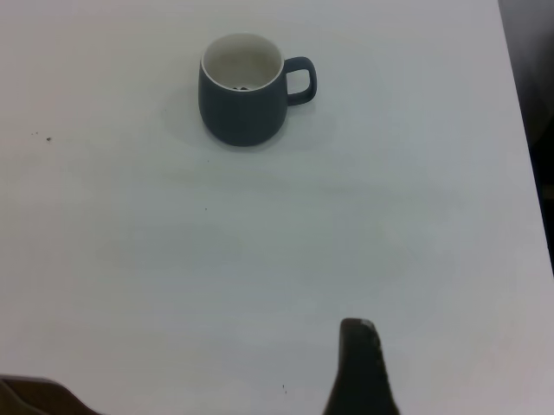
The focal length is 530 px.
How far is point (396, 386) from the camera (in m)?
0.455
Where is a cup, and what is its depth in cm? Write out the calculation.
Position in the image: (245, 99)
Edges: (226, 143), (273, 44)
Span in the image = sqrt((273 - 226)**2 + (143 - 44)**2) = 110 px
Actual span ~ 11.1 cm
Distance = focal length * actual span / span in the image = 530 * 11.1 / 110 = 53.5 cm
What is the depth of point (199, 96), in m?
0.554
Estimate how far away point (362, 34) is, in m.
0.653
